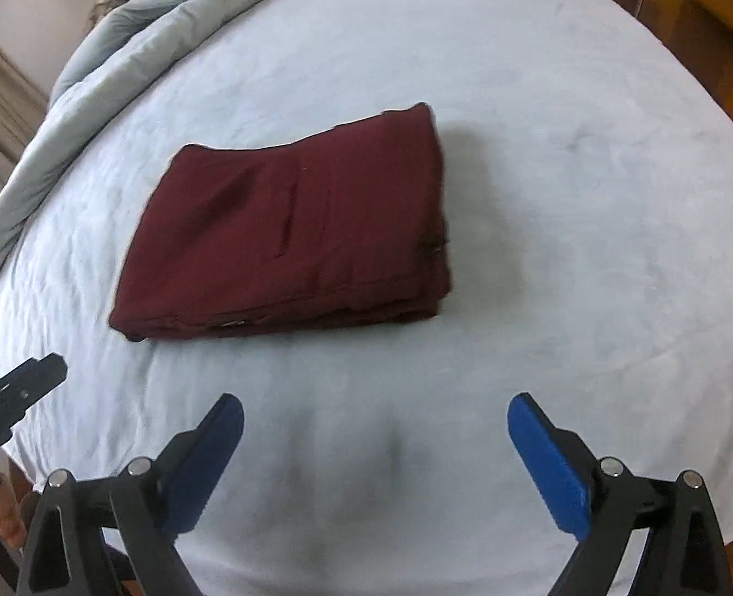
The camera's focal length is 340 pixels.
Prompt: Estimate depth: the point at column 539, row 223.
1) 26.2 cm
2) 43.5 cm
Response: 1

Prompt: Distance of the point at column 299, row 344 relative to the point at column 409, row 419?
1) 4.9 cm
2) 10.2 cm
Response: 2

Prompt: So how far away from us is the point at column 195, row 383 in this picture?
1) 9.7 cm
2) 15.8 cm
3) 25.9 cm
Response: 3

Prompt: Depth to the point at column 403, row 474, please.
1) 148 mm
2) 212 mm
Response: 2

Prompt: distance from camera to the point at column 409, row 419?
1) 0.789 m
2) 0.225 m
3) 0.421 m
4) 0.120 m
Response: 2

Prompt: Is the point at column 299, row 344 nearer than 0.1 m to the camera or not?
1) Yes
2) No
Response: 2

